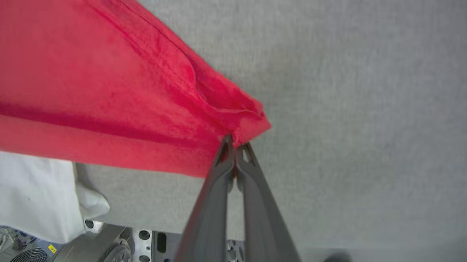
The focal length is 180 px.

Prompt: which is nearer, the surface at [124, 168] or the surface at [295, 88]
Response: surface at [295, 88]

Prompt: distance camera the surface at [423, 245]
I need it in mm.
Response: 149

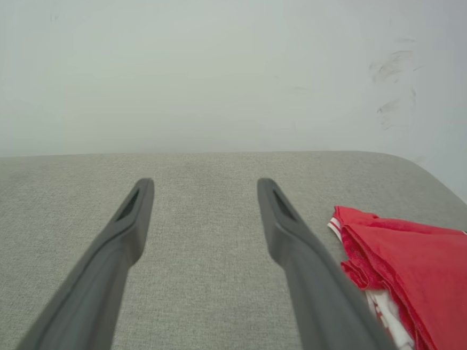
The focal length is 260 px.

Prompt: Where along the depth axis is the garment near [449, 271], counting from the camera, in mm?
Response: 235

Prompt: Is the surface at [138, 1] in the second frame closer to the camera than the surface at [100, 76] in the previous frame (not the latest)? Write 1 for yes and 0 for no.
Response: 0

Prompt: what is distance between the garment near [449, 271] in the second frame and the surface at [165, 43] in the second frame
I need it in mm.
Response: 599

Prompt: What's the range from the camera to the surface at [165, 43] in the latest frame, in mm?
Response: 559

